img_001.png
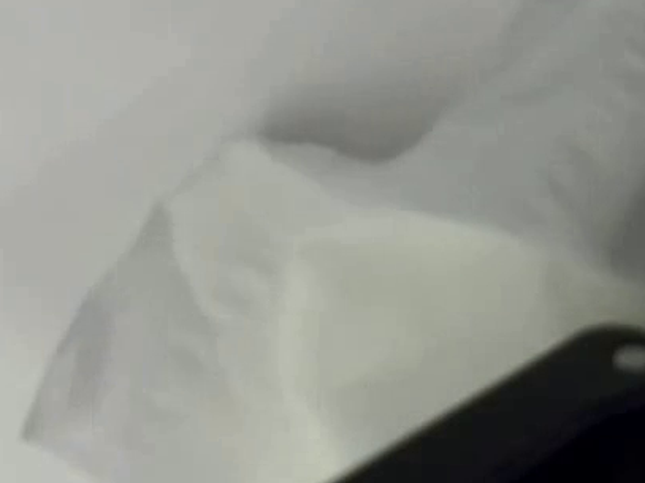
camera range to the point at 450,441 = 10.8 centimetres.
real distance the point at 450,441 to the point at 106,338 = 8.8 centimetres.
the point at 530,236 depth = 15.4 centimetres.
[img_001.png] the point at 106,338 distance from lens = 18.5 centimetres.
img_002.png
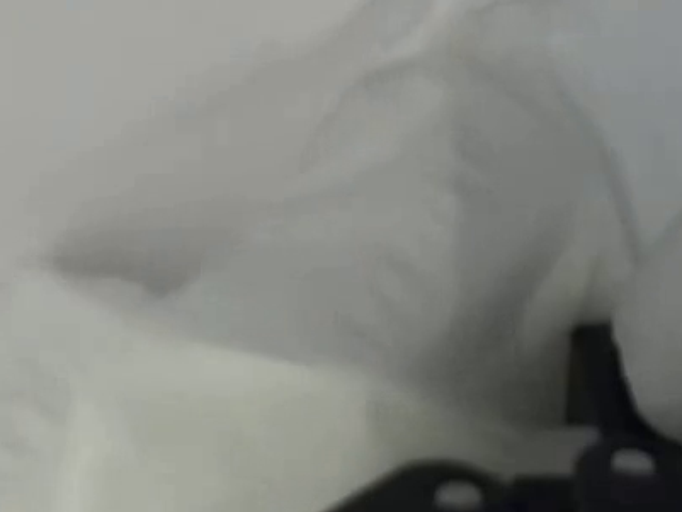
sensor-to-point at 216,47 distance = 16.6 centimetres.
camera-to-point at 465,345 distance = 15.6 centimetres.
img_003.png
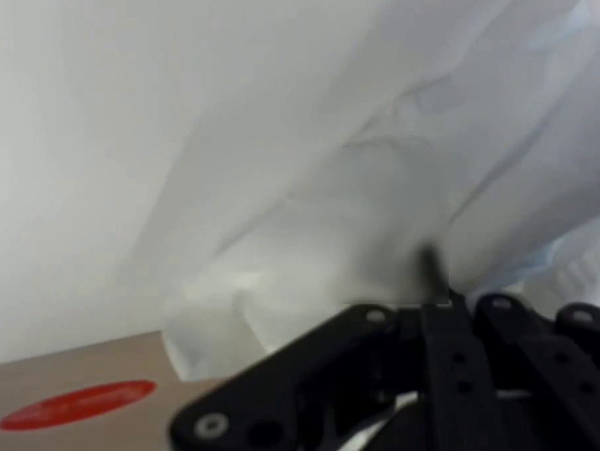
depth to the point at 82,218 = 18.9 centimetres.
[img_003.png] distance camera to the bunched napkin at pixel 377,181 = 15.8 centimetres.
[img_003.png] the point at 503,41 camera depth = 14.9 centimetres.
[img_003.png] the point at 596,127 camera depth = 14.0 centimetres.
